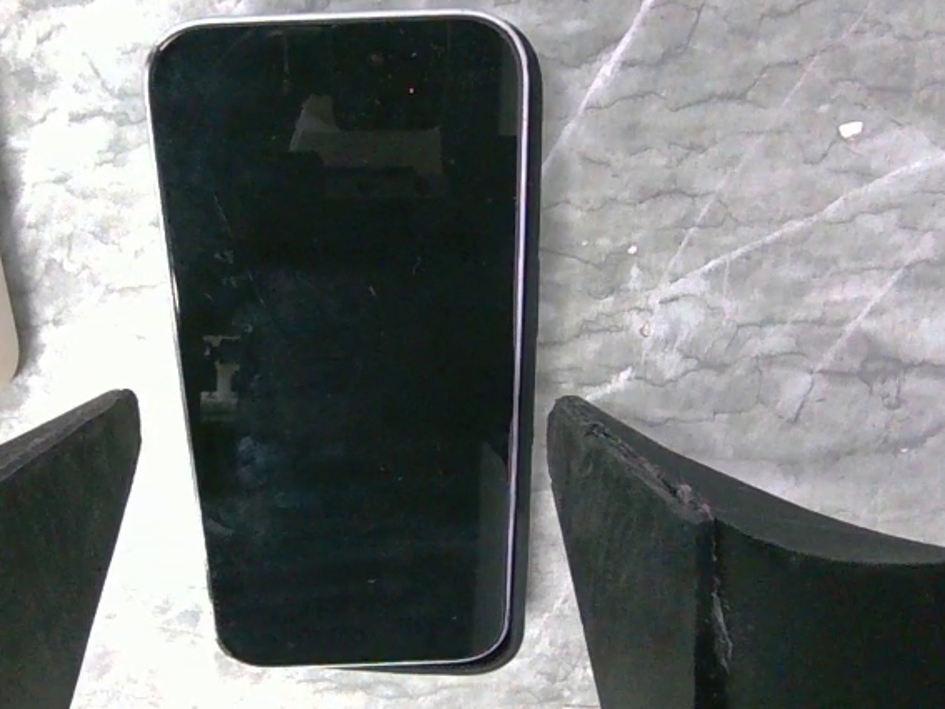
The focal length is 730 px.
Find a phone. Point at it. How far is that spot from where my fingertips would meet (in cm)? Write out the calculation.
Where the fingertips would meet: pixel (343, 409), depth: about 14.9 cm
Phone: pixel (345, 125), depth: about 13.8 cm
Ahead = object depth - fingertip depth = 13.8 - 14.9 = -1.1 cm
Right of the fingertips: about 0.1 cm
Down from the fingertips: about -5.5 cm
Total distance = sqrt(ahead^2 + right^2 + down^2) = sqrt((-1.1)^2 + 0.1^2 + (-5.5)^2) = 5.6 cm
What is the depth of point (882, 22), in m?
0.14
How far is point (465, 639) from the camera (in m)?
0.17
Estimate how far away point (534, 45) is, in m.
0.15
